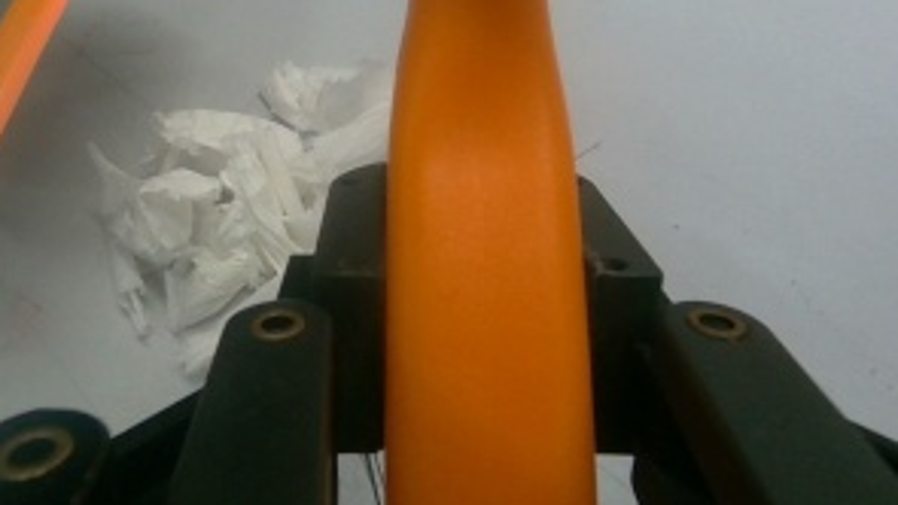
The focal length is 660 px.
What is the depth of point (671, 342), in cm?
7.0
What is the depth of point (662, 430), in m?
0.072
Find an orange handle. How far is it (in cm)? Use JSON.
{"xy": [491, 485], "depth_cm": 6.6}
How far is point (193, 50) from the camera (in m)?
0.321
